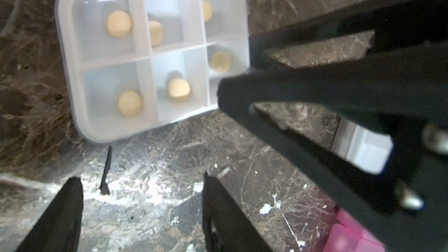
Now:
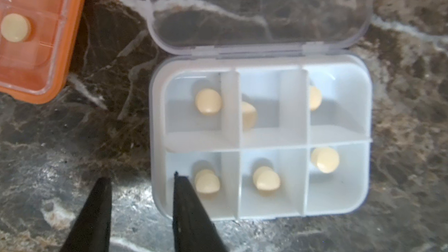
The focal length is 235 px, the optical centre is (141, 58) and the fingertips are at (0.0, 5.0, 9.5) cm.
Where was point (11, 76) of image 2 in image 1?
out of view
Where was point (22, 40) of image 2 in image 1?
out of view
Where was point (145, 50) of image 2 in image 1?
out of view
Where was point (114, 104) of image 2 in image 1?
out of view
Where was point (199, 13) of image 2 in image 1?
out of view
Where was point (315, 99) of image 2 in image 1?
[207, 12]
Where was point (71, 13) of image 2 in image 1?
out of view
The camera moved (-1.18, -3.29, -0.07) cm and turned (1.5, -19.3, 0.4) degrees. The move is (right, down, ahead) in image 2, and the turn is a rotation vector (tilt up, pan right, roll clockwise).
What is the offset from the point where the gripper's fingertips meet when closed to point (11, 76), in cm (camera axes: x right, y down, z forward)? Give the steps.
In image 1: out of view, so can't triangulate
Depth ≈ 9.6 cm
Right of the camera = (x − centre x) × depth ÷ focal length = (11 − 141) × 9.6 ÷ 235 = -5.3 cm
Down from the camera = (y − centre y) × depth ÷ focal length = (76 − 58) × 9.6 ÷ 235 = 0.7 cm
From the fingertips = (right, down, depth) − fingertips = (-5.3, 0.7, 9.6) − (0.0, 5.0, 9.5) = (-5.3, -4.3, 0.1) cm
Between the fingers? no
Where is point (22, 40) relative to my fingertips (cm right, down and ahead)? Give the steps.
In image 1: out of view, so can't triangulate
Depth ≈ 9.8 cm
Right of the camera = (x − centre x) × depth ÷ focal length = (22 − 141) × 9.8 ÷ 235 = -5.0 cm
Down from the camera = (y − centre y) × depth ÷ focal length = (40 − 58) × 9.8 ÷ 235 = -0.8 cm
From the fingertips = (right, down, depth) − fingertips = (-5.0, -0.8, 9.8) − (0.0, 5.0, 9.5) = (-5.0, -5.8, 0.3) cm
Between the fingers? no
